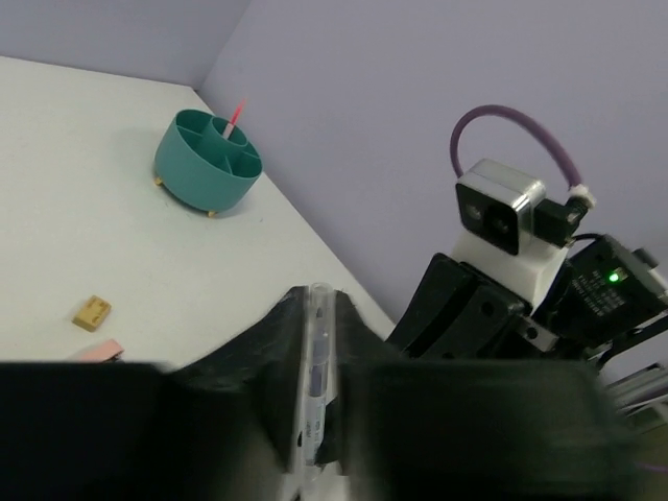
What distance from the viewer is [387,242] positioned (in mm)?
806

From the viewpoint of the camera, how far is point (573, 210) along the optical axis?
0.650 ft

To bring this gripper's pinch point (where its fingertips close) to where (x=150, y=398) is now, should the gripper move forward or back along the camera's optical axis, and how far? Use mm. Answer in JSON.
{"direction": "back", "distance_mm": 115}

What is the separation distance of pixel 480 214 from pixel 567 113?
1.759 feet

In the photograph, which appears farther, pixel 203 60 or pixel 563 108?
pixel 203 60

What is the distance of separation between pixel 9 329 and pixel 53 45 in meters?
0.48

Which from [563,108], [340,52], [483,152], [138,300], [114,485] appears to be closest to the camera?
[114,485]

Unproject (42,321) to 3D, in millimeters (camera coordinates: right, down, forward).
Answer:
(-272, 63, 378)

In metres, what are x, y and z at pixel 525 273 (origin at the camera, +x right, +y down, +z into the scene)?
(0.101, 0.010, 0.215)

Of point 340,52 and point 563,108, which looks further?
point 340,52

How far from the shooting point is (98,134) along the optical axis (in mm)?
591

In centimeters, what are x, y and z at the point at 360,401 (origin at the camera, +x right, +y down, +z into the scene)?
(0.3, 1.6, 4.4)

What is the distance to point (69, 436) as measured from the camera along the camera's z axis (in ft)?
0.10

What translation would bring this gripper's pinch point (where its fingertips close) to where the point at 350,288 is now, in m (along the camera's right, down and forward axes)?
(0.037, 0.049, 0.634)

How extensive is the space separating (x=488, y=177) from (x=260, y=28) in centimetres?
76.4

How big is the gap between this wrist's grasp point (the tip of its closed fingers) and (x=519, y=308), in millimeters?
112

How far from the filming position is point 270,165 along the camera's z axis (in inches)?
34.59

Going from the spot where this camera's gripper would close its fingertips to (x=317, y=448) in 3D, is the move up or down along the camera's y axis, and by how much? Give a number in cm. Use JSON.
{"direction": "down", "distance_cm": 7.4}

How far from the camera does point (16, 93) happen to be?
53.8 centimetres

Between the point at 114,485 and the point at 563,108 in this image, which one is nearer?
the point at 114,485

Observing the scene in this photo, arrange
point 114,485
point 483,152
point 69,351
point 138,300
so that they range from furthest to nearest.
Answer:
point 483,152 → point 138,300 → point 69,351 → point 114,485

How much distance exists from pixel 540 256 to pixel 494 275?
25mm

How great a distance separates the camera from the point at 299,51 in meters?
0.79

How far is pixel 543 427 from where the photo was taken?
1.23 inches

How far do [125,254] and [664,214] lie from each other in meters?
0.75

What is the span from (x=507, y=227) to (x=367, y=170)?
1.964 ft

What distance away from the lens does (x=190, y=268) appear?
1.781 feet
